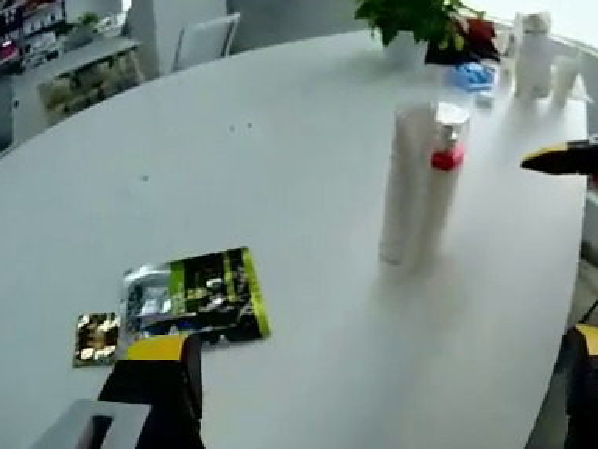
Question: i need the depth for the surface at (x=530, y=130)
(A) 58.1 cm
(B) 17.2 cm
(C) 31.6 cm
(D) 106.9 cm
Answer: A

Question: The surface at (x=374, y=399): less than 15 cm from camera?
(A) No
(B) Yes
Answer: A

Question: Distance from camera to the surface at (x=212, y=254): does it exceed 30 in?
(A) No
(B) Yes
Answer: A

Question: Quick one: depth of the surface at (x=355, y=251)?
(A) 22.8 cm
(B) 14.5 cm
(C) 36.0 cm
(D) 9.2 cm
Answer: C

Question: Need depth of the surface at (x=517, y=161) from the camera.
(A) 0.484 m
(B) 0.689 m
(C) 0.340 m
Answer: A

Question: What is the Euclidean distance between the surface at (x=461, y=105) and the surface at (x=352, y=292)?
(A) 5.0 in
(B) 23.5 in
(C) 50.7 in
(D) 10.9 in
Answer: B

